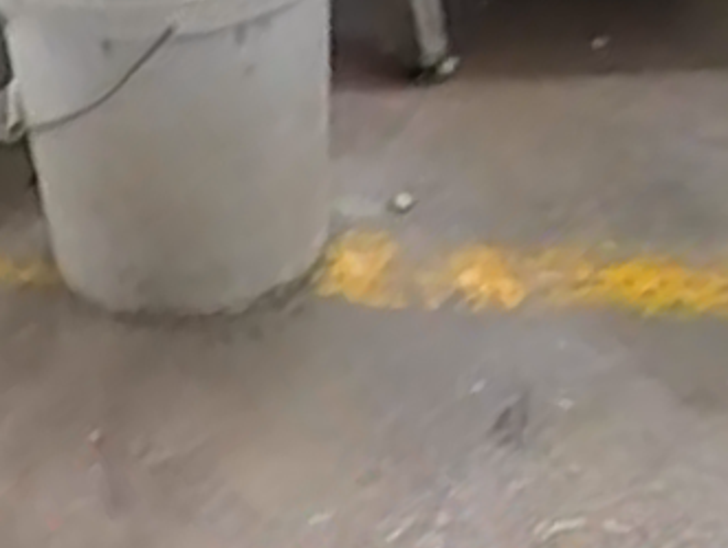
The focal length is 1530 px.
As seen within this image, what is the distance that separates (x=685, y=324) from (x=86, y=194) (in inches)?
22.31

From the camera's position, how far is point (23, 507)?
125.6 cm

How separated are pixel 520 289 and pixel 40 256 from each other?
489 millimetres

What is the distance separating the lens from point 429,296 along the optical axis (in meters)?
1.50

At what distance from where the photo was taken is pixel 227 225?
4.527ft

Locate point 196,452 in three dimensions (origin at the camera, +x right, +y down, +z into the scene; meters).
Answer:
(-0.146, 0.156, 1.325)

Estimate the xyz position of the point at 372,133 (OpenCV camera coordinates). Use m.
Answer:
(0.008, -0.151, 1.668)

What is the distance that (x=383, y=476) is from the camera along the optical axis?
1.29m

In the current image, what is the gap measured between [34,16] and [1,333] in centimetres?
31.6

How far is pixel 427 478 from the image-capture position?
128.6 cm

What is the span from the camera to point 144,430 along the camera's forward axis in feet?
4.39

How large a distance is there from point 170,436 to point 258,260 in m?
0.19

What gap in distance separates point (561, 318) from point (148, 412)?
0.39 meters

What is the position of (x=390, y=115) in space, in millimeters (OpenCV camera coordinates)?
(27, -170, 1670)

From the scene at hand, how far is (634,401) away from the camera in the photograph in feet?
4.49

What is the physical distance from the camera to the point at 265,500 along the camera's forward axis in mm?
1299

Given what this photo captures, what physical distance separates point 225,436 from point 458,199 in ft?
1.32

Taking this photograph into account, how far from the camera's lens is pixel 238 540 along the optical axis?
1.22 m
